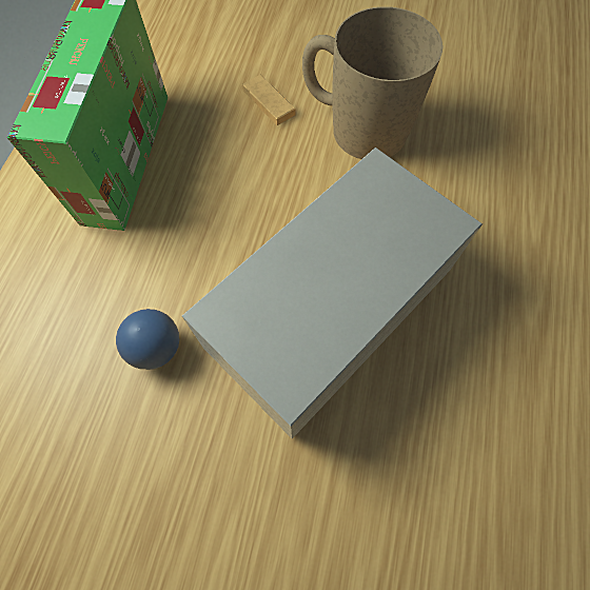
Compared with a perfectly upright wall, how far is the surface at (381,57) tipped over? 4°
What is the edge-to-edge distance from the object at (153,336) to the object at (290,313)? 0.013 metres
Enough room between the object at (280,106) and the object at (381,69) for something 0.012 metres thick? Yes
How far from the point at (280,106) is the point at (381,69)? 0.090 metres
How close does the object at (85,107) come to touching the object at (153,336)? 0.082 metres
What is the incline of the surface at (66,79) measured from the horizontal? 0°
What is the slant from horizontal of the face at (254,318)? 0°
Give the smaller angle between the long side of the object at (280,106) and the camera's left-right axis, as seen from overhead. 53°
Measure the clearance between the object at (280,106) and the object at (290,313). 0.107 metres
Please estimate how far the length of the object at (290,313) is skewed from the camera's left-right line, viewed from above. 46°
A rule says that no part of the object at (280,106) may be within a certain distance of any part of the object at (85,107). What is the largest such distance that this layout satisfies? 0.068 metres
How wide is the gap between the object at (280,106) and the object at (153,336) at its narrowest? 0.198 metres
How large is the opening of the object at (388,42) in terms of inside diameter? 0.073 metres
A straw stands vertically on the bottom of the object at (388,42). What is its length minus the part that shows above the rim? 0.077 metres
